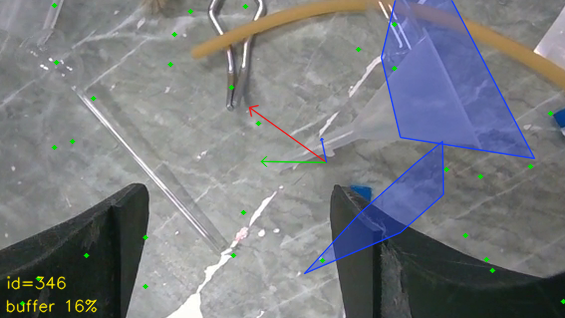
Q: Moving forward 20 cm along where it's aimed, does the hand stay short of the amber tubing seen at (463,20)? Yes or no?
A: no
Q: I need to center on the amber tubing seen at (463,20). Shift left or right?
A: right
